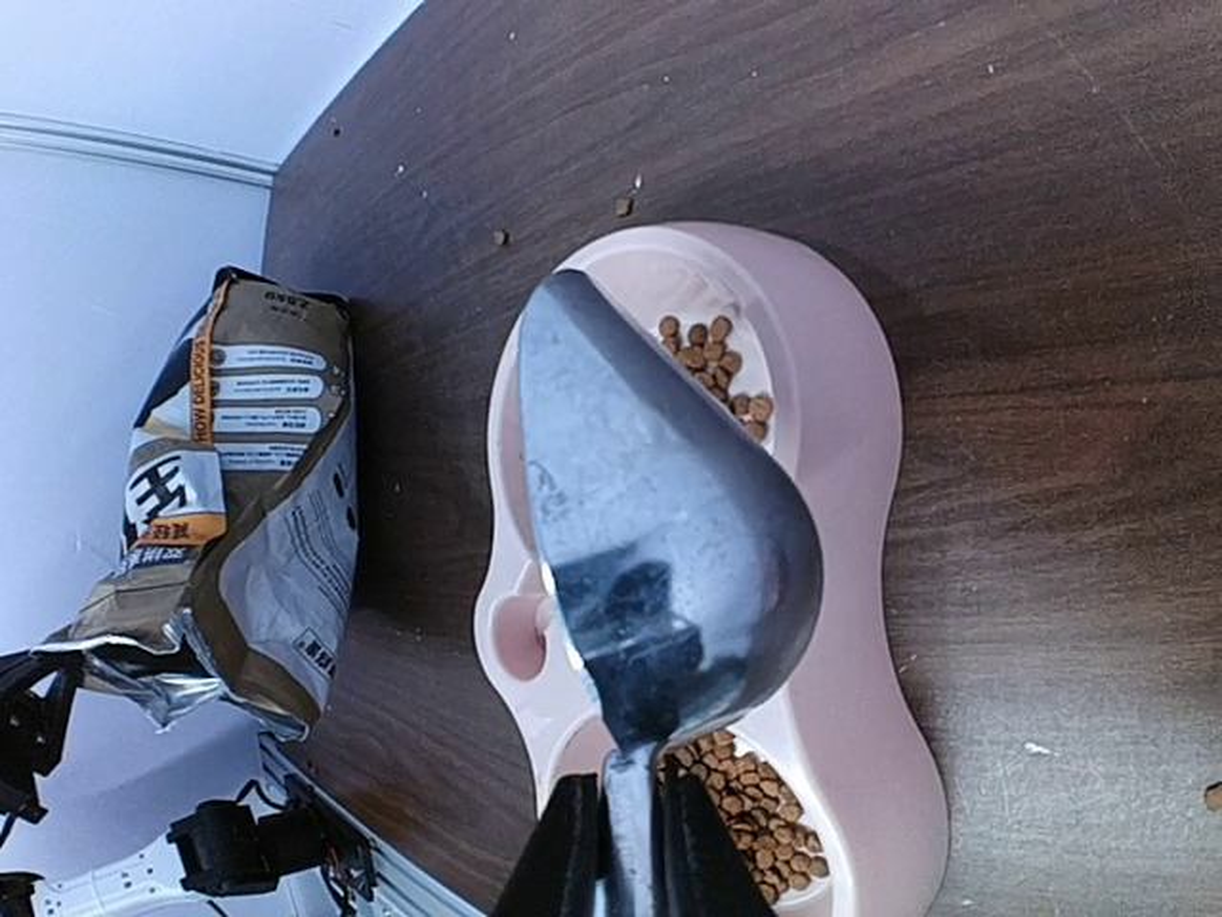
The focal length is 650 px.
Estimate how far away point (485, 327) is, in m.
0.348
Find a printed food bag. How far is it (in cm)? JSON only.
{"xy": [222, 606], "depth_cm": 28.0}
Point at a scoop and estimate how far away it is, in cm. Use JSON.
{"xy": [676, 539], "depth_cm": 8.5}
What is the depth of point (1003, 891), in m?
0.157
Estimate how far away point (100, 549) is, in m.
0.564
